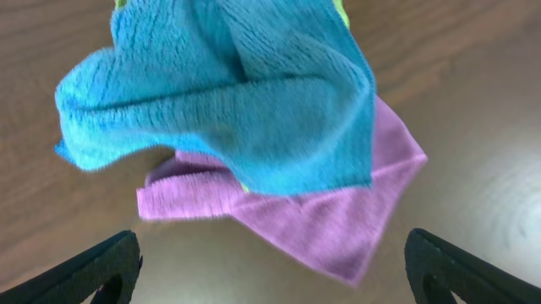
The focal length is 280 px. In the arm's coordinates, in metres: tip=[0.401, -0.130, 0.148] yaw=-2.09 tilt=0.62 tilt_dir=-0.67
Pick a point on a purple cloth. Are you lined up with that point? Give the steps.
Purple cloth: at (324, 226)
Going straight down, the gripper lands at: (250, 220)
Offset right in the image ≈ 0.067 m
Offset up in the image ≈ -0.005 m
Image right, in the arm's axes = (cos(yaw), sin(yaw)) = (cos(-2.09), sin(-2.09)) = (-0.496, -0.868)
Image up, in the arm's axes = (-sin(yaw), cos(yaw)) = (0.868, -0.496)
Move = offset right × image right + offset up × image up = 0.067 × (-0.496, -0.868) + (-0.005) × (0.868, -0.496) = (-0.038, -0.056) m
Target = tip + move = (0.401, -0.130) + (-0.038, -0.056) = (0.363, -0.186) m
Length of the move = √((-0.038)² + (-0.056)²) = 0.068 m
Lined up (within 0.02 m)? 0.068 ≥ 0.02, so no
